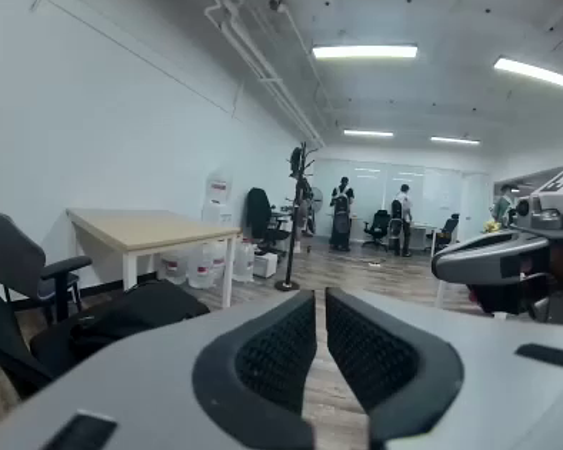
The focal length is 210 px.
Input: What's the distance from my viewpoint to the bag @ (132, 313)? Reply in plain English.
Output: The z-distance from the camera to the bag @ (132, 313) is 0.52 meters.
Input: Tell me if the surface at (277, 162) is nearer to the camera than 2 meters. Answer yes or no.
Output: no
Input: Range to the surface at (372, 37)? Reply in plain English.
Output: The estimated depth of the surface at (372, 37) from the camera is 2.32 meters.
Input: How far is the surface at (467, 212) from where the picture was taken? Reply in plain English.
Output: The surface at (467, 212) sits 4.80 meters from the camera.
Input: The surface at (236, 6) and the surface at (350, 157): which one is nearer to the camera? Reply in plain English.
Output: Between the surface at (236, 6) and the surface at (350, 157), the lens is nearest to the surface at (236, 6).
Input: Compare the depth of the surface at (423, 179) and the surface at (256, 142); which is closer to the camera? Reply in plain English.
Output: In this photo, of the surface at (423, 179) and the surface at (256, 142), the one closer to the camera is the surface at (256, 142).
